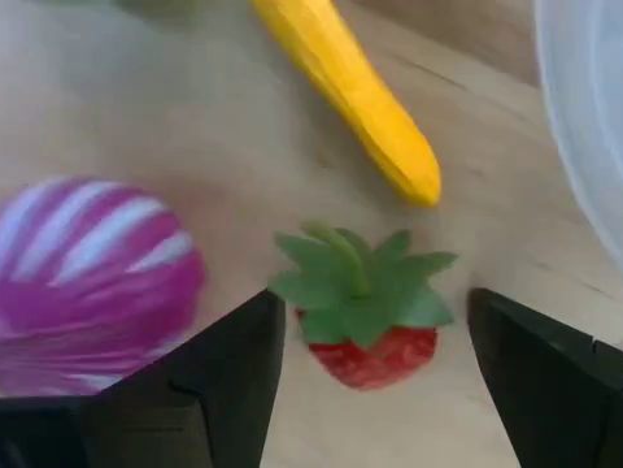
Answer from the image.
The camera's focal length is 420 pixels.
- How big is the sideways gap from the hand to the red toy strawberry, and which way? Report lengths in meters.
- Left: 0.007 metres
